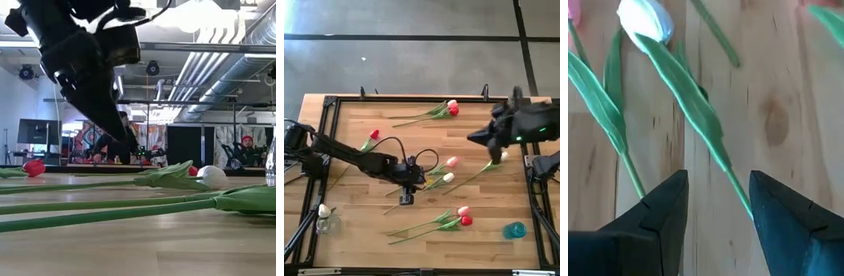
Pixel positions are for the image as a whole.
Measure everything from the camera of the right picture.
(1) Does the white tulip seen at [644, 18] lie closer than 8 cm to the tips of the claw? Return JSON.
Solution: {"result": false}
